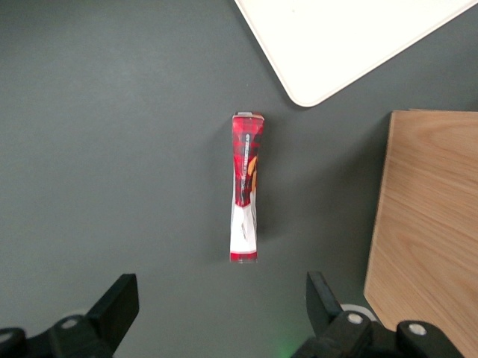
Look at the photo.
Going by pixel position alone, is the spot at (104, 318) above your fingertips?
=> No.
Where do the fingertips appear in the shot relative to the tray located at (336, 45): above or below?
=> Below.
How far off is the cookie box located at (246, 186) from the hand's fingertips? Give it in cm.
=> 22.8 cm.
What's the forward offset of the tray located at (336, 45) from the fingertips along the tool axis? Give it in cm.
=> 31.4 cm.
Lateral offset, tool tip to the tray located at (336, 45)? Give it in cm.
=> 15.9 cm to the right.
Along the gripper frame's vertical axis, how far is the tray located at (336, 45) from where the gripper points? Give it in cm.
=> 21.3 cm up.
